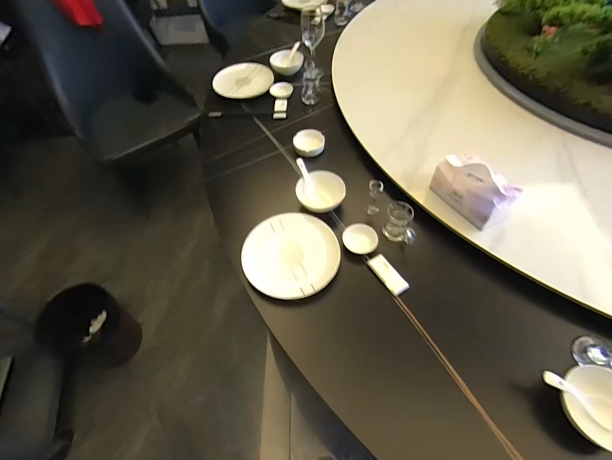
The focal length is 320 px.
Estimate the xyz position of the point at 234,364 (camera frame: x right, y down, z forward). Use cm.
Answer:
(-29.6, 55.6, 131.7)

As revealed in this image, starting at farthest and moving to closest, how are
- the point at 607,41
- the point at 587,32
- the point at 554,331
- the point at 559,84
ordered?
the point at 587,32 → the point at 559,84 → the point at 607,41 → the point at 554,331

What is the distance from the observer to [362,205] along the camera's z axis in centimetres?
80.5

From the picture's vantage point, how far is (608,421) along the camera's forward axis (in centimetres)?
48.5

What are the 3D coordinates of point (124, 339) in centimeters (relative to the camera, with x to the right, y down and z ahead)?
(-76.4, 45.9, 133.8)

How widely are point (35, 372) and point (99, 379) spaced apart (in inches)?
8.41

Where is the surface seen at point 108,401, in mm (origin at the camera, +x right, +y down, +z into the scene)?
(-761, 660, 1229)

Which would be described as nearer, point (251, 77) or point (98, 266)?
point (251, 77)

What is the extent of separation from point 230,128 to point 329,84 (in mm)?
375

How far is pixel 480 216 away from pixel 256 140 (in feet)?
2.00

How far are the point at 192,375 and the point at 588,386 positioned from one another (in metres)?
1.26

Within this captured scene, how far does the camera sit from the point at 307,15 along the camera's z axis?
99.2cm

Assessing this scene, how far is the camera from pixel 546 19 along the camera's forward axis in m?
0.83

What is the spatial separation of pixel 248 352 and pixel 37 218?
4.877 feet

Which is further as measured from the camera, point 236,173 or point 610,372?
point 236,173

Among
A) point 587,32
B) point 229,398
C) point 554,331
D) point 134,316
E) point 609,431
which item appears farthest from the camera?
point 134,316

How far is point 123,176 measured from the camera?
1.64m

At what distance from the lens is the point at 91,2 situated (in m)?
1.35

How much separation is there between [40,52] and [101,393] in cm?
142.1

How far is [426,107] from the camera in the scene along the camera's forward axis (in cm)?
93.6

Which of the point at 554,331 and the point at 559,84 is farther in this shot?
the point at 559,84

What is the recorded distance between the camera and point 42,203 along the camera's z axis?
184.6cm

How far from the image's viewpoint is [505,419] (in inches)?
22.95
